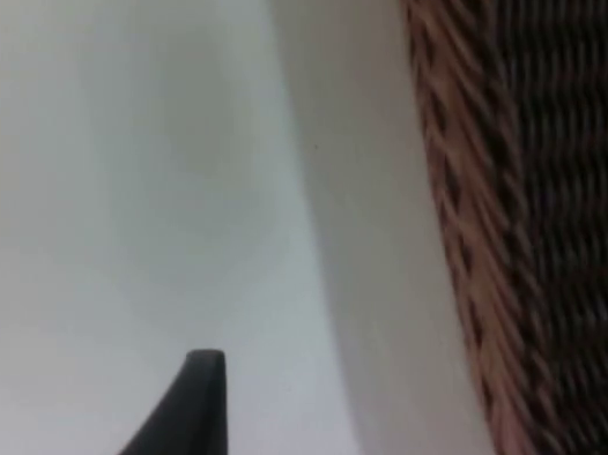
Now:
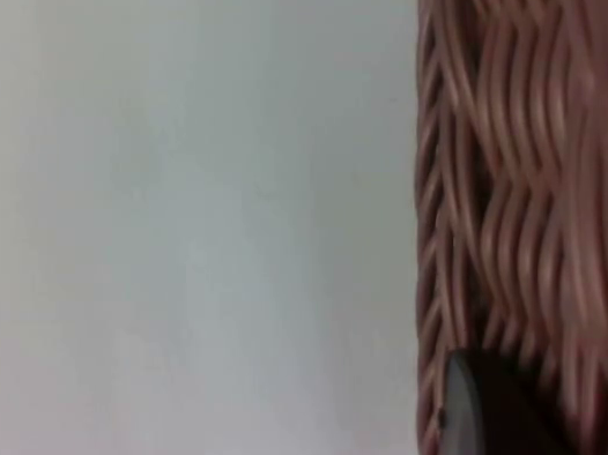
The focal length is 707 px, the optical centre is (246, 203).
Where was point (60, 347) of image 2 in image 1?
[259, 170]
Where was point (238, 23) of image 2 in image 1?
out of view
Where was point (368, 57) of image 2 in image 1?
out of view
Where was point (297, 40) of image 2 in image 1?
out of view
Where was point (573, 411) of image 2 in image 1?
on the gripper
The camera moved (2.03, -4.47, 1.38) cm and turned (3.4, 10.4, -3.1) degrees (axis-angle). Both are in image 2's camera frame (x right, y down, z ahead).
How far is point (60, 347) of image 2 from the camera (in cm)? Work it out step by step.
In image 1: (259, 170)
Lens distortion: small
Corrected for the turn = (259, 170) rotated by (-3.4, -10.4, 3.1) degrees = (130, 209)
Parallax in y = 209 - 347 = -138 px
Pixels from centre = 209 - 203 = 6 px
Depth = (focal length * move down - pixels from centre * move ahead) / parallax = (707 * (-4.47) - 6 * 1.38) / (-138) = (-3160.29 - 8.28) / (-138) = -3168.57 / (-138) = 23.0 cm
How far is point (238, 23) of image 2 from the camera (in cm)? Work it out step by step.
In image 1: out of view, so can't triangulate
Depth ~ 26.2 cm
